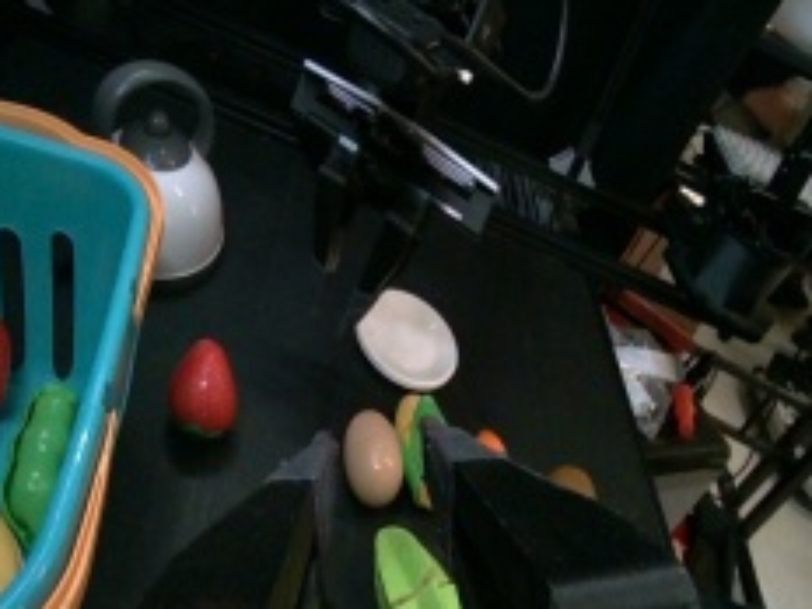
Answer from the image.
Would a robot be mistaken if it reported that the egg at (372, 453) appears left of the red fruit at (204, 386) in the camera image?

yes

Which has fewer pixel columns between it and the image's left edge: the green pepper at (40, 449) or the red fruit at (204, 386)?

the green pepper

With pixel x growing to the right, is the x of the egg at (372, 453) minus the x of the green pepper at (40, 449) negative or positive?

positive

